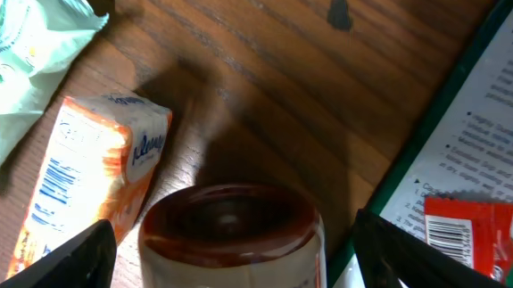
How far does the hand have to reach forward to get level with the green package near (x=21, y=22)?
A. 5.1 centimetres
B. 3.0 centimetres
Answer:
A. 5.1 centimetres
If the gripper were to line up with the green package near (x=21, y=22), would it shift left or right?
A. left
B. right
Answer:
A. left
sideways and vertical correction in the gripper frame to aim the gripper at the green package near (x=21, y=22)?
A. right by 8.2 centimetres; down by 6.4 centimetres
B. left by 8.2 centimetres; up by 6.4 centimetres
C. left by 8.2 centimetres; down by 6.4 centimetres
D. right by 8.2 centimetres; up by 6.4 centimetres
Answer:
B. left by 8.2 centimetres; up by 6.4 centimetres
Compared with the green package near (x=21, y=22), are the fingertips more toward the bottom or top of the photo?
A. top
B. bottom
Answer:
B. bottom
